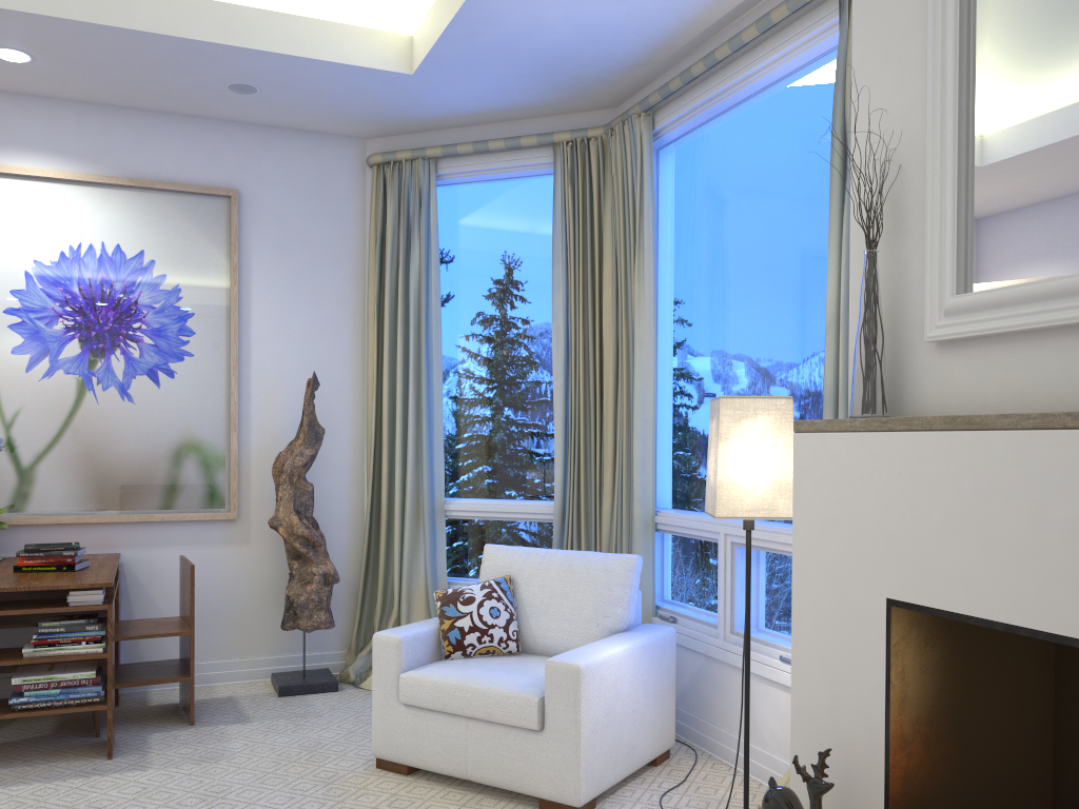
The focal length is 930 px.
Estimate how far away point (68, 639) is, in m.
3.185
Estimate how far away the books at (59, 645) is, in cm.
320.0
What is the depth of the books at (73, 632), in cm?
319.9
